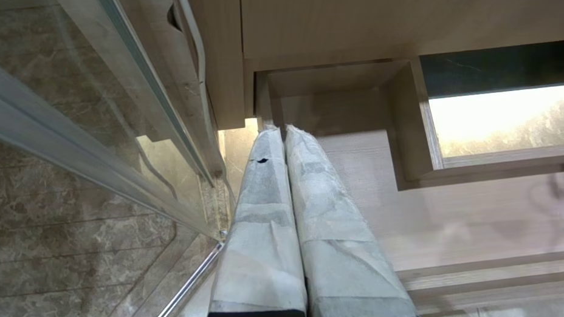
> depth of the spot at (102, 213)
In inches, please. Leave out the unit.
35.0
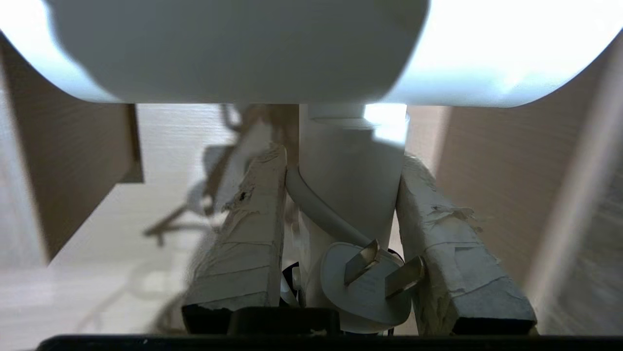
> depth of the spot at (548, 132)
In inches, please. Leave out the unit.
6.3
